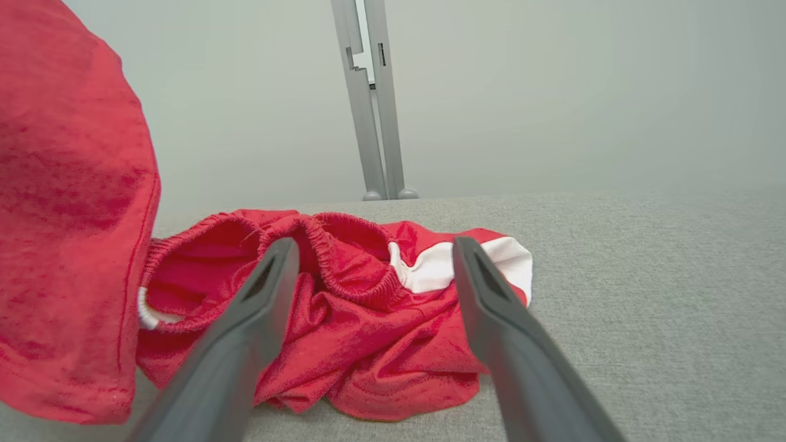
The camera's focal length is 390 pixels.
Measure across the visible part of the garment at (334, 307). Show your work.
Actual size ≈ 10.9 cm
Endpoints: (326, 397), (344, 213)
Size in the image = √((344 - 326)² + (397 - 213)²) = 185 px
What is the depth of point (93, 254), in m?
0.184
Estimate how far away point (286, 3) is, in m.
0.622
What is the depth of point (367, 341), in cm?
19.6
